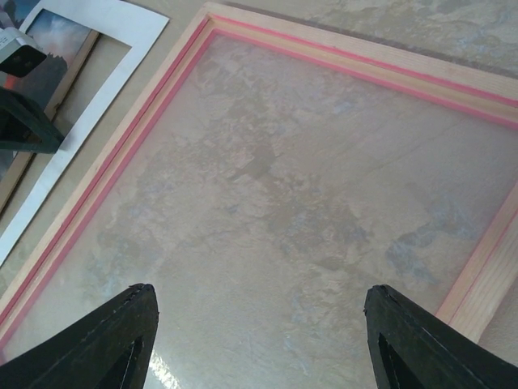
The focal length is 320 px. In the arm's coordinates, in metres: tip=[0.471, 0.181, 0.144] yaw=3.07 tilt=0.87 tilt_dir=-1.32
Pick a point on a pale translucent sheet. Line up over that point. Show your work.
Pale translucent sheet: pixel (292, 185)
Where the gripper would land: (330, 307)
Error right in the picture ≈ -0.023 m
Error up in the picture ≈ 0.089 m
Picture right, in the arm's axes = (cos(yaw), sin(yaw)) = (cos(3.07), sin(3.07)) = (-0.997, 0.072)
Picture up, in the arm's axes = (-sin(yaw), cos(yaw)) = (-0.072, -0.997)
Move = error right × picture right + error up × picture up = -0.023 × (-0.997, 0.072) + 0.089 × (-0.072, -0.997) = (0.017, -0.090) m
Target = tip + move = (0.471, 0.181) + (0.017, -0.090) = (0.488, 0.091) m
Distance to move = √(0.017² + (-0.090)²) = 0.092 m
Lined up already (within 0.02 m)? 0.092 ≥ 0.02, so no
